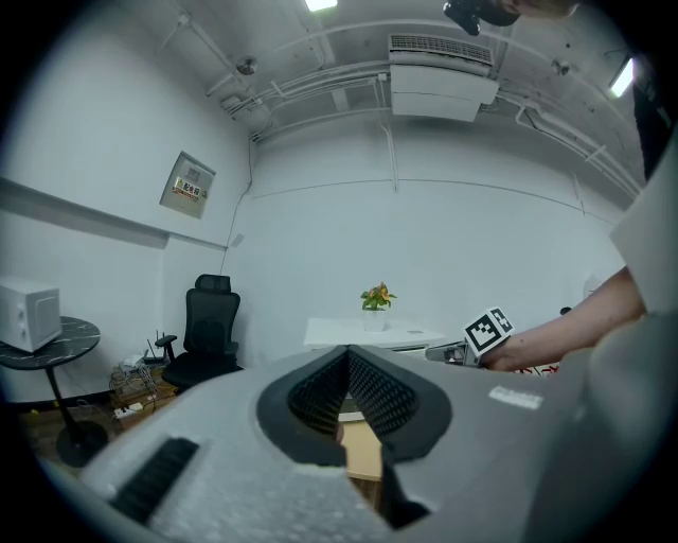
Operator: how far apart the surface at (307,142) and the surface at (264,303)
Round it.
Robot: Best guess: 1.9 metres.
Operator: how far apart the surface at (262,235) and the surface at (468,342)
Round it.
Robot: Best guess: 1.8 metres.
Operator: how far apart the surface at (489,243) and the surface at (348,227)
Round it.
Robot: Best guess: 1.2 metres.
